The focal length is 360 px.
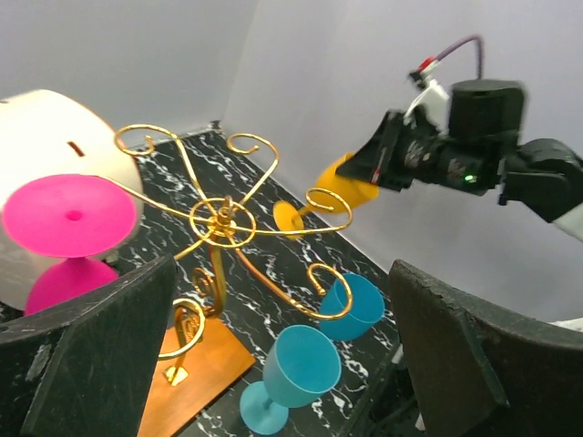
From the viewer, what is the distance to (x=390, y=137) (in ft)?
1.462

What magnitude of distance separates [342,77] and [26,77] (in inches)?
23.20

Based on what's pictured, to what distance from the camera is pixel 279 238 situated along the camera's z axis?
0.789m

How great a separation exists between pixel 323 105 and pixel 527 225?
0.488 m

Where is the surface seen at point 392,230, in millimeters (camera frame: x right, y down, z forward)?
(254, 23, 846)

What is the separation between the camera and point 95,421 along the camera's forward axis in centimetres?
8.8

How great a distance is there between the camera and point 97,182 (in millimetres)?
252

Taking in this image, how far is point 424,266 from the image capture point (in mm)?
832

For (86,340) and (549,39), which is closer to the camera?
(86,340)

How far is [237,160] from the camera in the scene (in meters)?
0.941

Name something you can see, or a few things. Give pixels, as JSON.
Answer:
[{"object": "gold wire rack", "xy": [223, 218]}]

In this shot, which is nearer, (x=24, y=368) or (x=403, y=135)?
(x=24, y=368)

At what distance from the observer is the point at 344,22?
0.724 meters

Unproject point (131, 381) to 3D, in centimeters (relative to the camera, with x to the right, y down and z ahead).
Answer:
(-4.7, 4.9, 10.8)

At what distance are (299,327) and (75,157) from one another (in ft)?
1.088

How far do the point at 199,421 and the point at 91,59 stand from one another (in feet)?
2.103

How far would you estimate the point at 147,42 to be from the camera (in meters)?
0.710

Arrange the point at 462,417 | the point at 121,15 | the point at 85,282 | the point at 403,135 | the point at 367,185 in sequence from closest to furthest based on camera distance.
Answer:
the point at 462,417 < the point at 85,282 < the point at 403,135 < the point at 367,185 < the point at 121,15
